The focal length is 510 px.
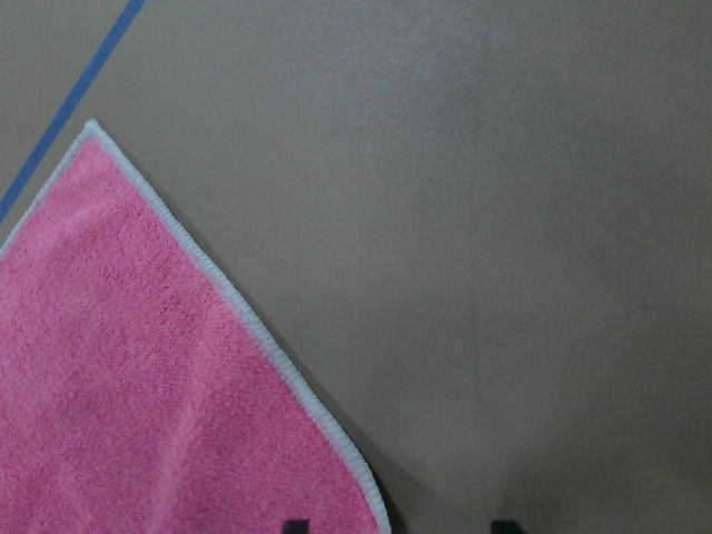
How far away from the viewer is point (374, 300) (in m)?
0.182

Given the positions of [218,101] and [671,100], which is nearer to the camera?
[671,100]

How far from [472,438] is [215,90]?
17.8 centimetres

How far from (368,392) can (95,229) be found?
0.154 m

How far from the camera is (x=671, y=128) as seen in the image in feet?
0.492

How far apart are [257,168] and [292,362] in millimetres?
80

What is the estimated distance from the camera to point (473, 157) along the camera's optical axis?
174mm

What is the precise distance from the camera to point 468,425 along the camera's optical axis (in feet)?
0.535

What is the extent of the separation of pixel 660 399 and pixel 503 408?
4.3 centimetres

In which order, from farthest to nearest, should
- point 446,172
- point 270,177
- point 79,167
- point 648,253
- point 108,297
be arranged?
point 79,167 → point 108,297 → point 270,177 → point 446,172 → point 648,253

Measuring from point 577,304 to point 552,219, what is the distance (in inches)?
1.07

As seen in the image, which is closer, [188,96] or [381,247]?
[381,247]

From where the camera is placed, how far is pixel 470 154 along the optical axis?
17.5 cm

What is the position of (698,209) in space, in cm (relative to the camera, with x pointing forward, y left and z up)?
(14.4, -9.7, 1.6)

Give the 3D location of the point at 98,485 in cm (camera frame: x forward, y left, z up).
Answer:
(21.7, 10.9, -9.3)

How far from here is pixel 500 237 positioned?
16.7 centimetres

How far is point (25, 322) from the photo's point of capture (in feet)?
0.834

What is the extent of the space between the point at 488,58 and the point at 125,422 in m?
0.202

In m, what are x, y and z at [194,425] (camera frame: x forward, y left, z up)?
(0.198, 0.062, -0.062)

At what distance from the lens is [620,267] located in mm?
151

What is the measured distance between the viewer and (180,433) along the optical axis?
20.1cm

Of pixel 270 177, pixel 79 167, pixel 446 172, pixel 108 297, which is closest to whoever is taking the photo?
pixel 446 172

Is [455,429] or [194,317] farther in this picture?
[194,317]
